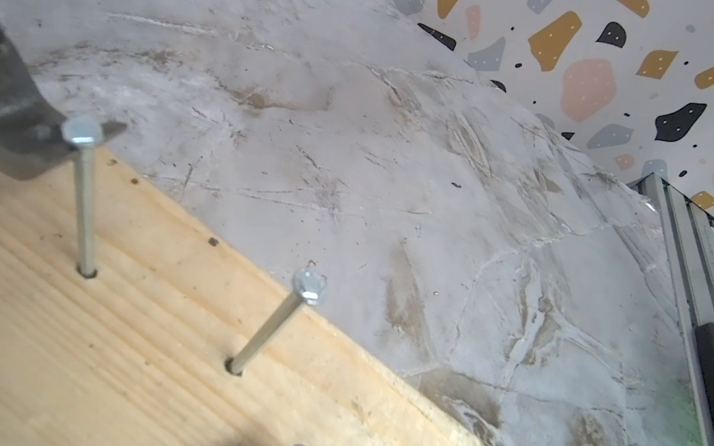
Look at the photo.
sensor-to-spot at column 316, row 234 distance - 20cm
the spot at column 182, row 259 camera range - 11cm
the spot at column 65, row 40 depth (from camera) - 19cm
distance camera to the spot at column 20, row 286 - 9cm
the spot at column 426, row 228 or the spot at column 520, row 192 farther away - the spot at column 520, row 192
the spot at column 268, row 250 depth estimate - 18cm
spatial distance the spot at column 65, row 40 to the spot at column 520, row 192 - 32cm
line length the spot at column 426, row 228 to the spot at column 182, row 259 - 17cm
